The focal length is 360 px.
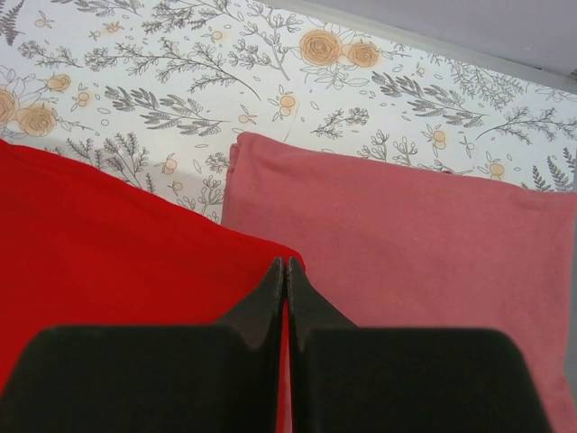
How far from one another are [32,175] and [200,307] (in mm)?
148

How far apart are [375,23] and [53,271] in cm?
35.2

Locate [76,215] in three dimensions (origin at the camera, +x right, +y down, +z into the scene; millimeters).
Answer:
(-146, -4, 241)

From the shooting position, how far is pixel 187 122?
304mm

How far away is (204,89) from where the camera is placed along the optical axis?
0.312 m

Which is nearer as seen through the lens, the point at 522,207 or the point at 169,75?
the point at 522,207

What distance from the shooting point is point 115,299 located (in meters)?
0.234

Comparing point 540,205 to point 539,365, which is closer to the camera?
point 539,365

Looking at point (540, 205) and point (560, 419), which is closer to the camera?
point (560, 419)

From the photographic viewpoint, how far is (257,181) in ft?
0.851

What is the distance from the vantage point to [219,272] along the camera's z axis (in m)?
0.232

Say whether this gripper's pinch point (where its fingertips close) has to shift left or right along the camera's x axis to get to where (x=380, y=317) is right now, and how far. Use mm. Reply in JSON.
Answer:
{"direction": "right", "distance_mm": 65}

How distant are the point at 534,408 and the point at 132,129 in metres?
0.324

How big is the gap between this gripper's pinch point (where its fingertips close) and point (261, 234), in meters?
0.108

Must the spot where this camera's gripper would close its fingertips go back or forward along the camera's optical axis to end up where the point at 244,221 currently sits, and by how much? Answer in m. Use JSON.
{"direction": "forward", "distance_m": 0.107}

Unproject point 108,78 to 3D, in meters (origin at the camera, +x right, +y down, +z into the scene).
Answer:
(-0.159, -0.126, 0.309)

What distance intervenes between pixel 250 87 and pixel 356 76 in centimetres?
9.8

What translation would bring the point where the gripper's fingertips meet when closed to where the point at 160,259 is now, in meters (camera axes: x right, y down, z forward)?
(-0.084, 0.007, 0.088)

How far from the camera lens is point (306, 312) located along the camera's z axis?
88 mm

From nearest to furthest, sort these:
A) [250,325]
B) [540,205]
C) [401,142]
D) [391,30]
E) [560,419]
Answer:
[250,325] < [560,419] < [540,205] < [401,142] < [391,30]

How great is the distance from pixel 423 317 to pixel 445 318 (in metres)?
0.016

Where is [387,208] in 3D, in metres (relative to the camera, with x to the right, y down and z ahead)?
(0.074, -0.009, 0.265)

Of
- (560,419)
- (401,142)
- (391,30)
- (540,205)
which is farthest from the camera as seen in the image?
(391,30)

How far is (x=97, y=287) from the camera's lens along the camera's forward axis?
0.770 feet

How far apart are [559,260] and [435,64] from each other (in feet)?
0.660

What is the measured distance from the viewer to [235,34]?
0.328m

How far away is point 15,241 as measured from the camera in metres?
0.239
